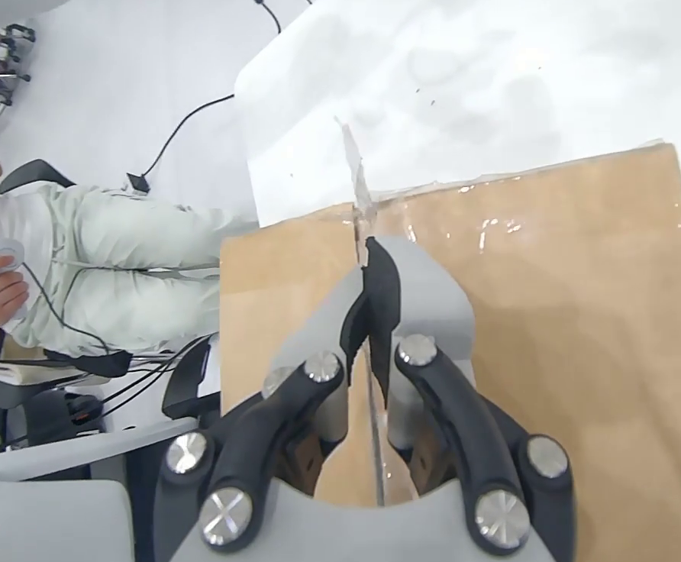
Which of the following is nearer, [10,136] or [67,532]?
[67,532]

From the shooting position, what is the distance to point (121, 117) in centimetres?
189.3

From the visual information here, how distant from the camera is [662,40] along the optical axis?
9.03 inches

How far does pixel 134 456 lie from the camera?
1.845 ft

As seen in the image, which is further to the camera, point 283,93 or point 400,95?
point 283,93

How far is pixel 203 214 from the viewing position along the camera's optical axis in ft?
2.626

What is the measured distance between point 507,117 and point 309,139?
0.746 feet

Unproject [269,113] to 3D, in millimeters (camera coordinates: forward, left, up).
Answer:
(472, 97, 218)

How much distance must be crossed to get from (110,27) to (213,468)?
113.48 inches

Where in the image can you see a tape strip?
(356,177)

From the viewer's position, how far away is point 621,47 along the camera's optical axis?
0.246m

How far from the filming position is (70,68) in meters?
2.375

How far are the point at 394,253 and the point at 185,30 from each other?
2.075m

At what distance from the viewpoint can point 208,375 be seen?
0.872m

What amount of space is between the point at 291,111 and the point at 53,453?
18.81 inches

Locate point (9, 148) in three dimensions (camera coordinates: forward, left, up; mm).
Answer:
(2858, 2592, 1028)

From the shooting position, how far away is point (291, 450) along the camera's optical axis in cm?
7.7
